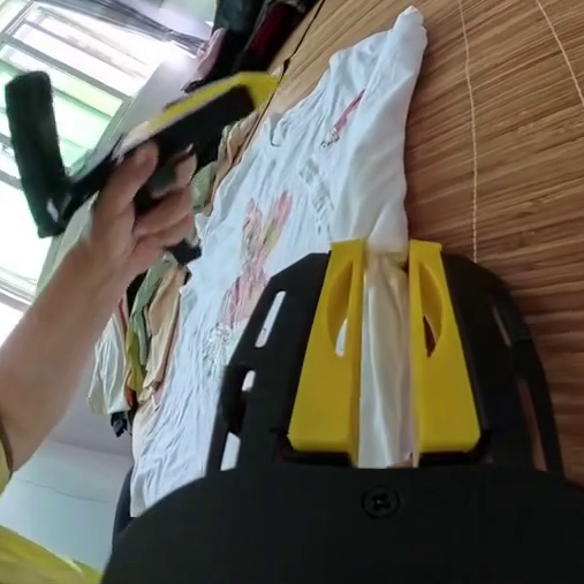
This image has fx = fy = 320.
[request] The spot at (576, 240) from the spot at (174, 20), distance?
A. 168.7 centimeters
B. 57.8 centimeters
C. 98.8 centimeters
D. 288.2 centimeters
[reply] D
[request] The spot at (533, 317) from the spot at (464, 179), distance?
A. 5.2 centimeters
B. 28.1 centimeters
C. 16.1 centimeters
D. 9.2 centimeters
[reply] D
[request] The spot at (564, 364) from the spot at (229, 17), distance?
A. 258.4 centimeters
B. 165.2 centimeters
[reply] B
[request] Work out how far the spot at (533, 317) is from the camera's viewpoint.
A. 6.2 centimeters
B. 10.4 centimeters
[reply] B
